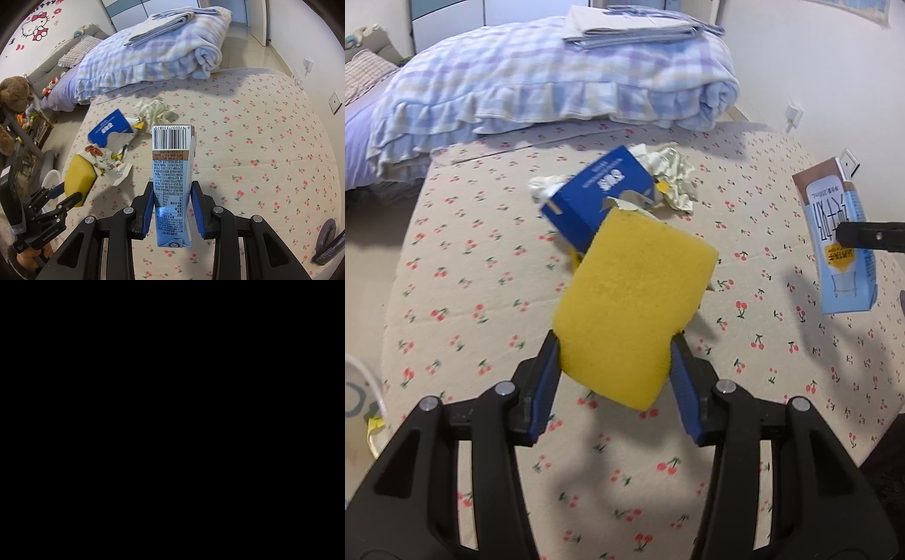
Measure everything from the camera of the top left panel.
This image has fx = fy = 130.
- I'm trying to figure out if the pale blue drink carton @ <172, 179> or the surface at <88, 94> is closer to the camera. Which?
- Of the pale blue drink carton @ <172, 179> and the surface at <88, 94>, the lower depth value goes to the pale blue drink carton @ <172, 179>.
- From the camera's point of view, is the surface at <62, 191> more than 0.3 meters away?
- No
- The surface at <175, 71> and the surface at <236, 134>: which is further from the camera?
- Of the two, the surface at <175, 71> and the surface at <236, 134>, the farther is the surface at <175, 71>.
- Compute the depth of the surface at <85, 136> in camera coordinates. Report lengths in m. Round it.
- In this image, the depth of the surface at <85, 136> is roughly 0.36 meters.
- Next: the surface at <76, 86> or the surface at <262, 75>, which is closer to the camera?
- Out of the surface at <76, 86> and the surface at <262, 75>, closest to the camera is the surface at <262, 75>.
